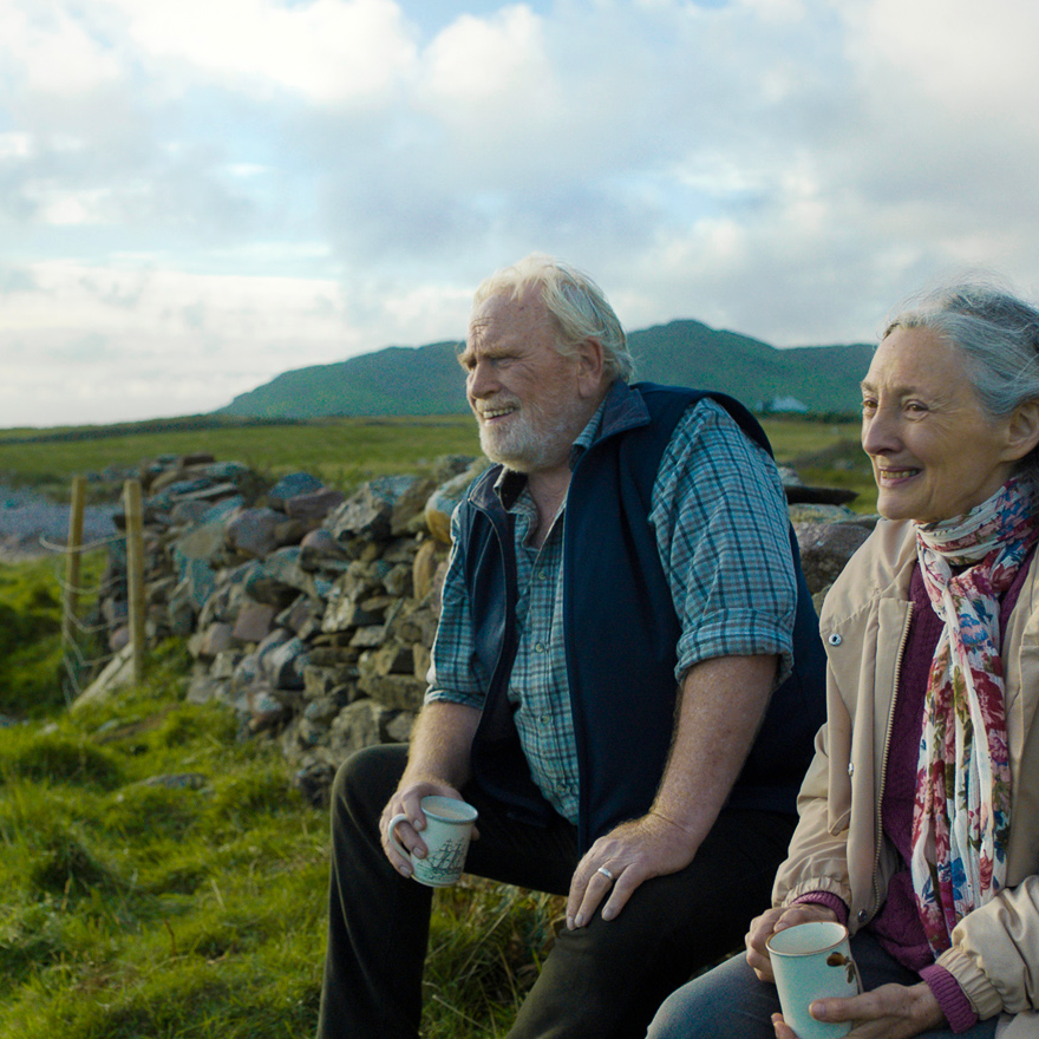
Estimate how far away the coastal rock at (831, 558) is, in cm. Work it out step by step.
Opposite edges: (796, 527), (874, 527)
Physical span ≈ 29.3 cm
Span in the image = 874 − 796 = 78 px
Focal length ≈ 1210 px
Distance from the camera = focal length × physical span ÷ span in the image = 1210 × 29.3 ÷ 78 = 454.5 cm
